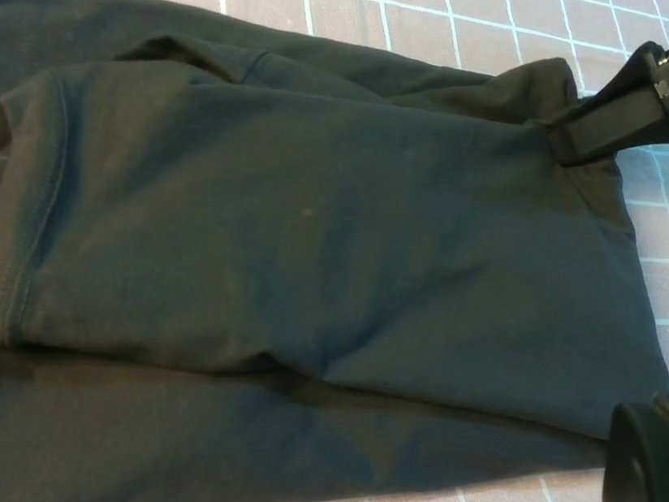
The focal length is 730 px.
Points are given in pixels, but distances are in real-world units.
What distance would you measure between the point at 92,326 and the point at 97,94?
0.354ft

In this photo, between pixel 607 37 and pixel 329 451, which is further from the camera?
pixel 607 37

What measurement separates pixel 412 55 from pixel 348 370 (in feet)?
0.67

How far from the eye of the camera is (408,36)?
0.44 m

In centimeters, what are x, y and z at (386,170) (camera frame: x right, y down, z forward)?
(2.6, -4.1, 36.8)

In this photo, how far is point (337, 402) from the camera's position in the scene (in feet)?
1.06

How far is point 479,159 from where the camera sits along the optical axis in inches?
15.44

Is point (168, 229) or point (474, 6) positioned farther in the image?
point (474, 6)

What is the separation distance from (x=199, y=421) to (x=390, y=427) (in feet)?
0.28

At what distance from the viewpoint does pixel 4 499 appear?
269 mm

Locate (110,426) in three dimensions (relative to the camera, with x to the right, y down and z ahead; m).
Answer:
(-0.085, 0.068, 0.288)

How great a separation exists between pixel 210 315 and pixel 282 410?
0.05 meters

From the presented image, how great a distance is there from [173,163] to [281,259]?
0.06 m

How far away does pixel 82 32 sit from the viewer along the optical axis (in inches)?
13.95

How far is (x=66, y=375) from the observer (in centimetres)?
29.1

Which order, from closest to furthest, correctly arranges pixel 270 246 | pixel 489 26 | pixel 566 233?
pixel 270 246 → pixel 566 233 → pixel 489 26

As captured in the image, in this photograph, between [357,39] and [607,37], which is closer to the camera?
[357,39]

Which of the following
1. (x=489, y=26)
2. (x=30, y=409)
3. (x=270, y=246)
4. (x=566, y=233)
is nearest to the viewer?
(x=30, y=409)

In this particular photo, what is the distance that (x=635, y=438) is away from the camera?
0.325 feet

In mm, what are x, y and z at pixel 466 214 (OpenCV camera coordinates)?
(68, -19, 376)

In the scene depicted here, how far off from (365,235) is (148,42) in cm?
13.6

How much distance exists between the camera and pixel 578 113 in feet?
1.32

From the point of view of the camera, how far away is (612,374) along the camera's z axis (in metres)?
0.38
